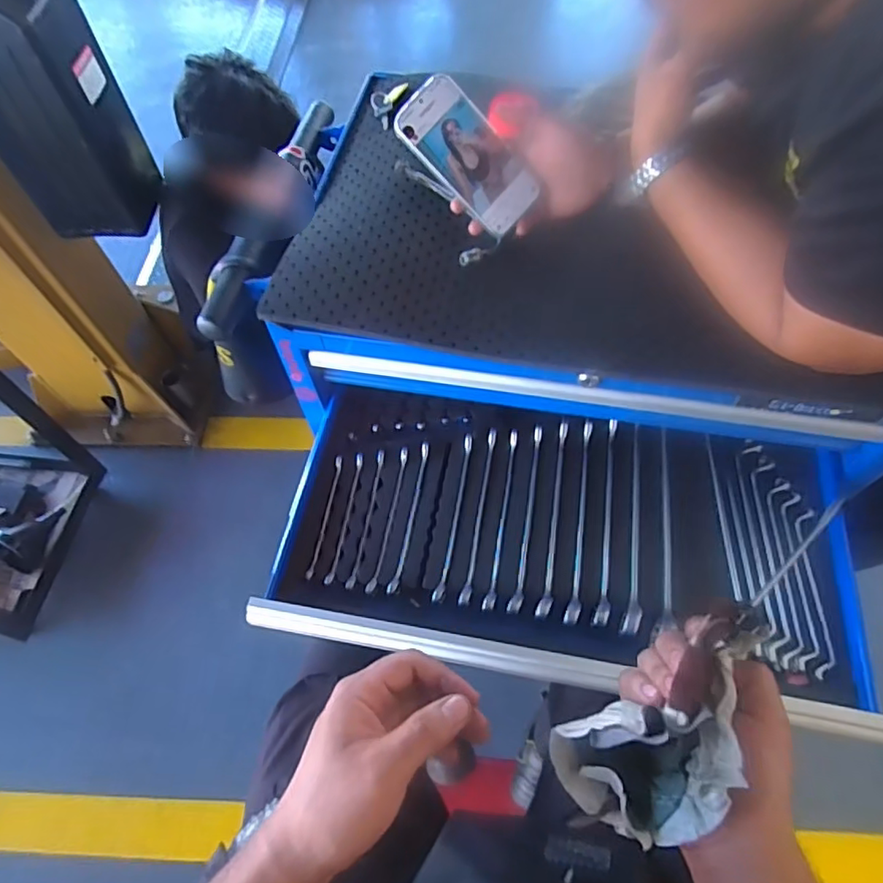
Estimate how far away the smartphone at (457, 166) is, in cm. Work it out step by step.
Edge pixels: (412, 94), (520, 220)
Physical size across the line of sight: about 17.2 cm
Size in pixels = sqrt((520 - 412)^2 + (220 - 94)^2) = 166 px
Focal length: about 570 px
Depth = focal length * physical size / size in pixels = 570 * 17.2 / 166 = 59.1 cm
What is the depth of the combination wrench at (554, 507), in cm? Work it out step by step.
Edge pixels: (568, 424), (542, 619)
Physical size across the line of sight: about 21.8 cm
Size in pixels = sqrt((568 - 542)^2 + (619 - 424)^2) = 197 px
Depth = focal length * physical size / size in pixels = 570 * 21.8 / 197 = 63.1 cm
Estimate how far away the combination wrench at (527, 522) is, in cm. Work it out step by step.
Edge pixels: (541, 427), (514, 613)
Physical size across the line of sight: about 20.8 cm
Size in pixels = sqrt((541 - 514)^2 + (613 - 427)^2) = 188 px
Depth = focal length * physical size / size in pixels = 570 * 20.8 / 188 = 63.1 cm
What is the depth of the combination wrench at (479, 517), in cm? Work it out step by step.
Edge pixels: (495, 429), (464, 605)
Physical size across the line of sight: about 20.2 cm
Size in pixels = sqrt((495 - 464)^2 + (605 - 429)^2) = 179 px
Depth = focal length * physical size / size in pixels = 570 * 20.2 / 179 = 64.3 cm
